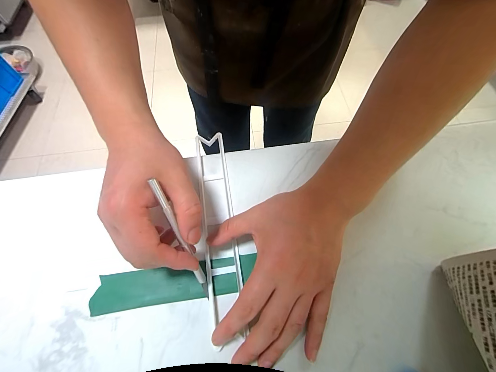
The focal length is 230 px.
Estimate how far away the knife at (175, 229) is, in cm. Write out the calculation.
Opposite edges: (150, 178), (208, 292)
Physical size across the view ≈ 11.8 cm
Size in pixels = √((208 - 150)² + (292 - 178)²) = 128 px
Depth = focal length · physical size / size in pixels = 230 · 11.8 / 128 = 21.2 cm
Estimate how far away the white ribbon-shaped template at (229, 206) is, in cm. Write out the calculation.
Opposite edges: (201, 137), (216, 327)
Physical size across the view ≈ 22.1 cm
Size in pixels = √((216 - 201)² + (327 - 137)²) = 191 px
Depth = focal length · physical size / size in pixels = 230 · 22.1 / 191 = 26.6 cm
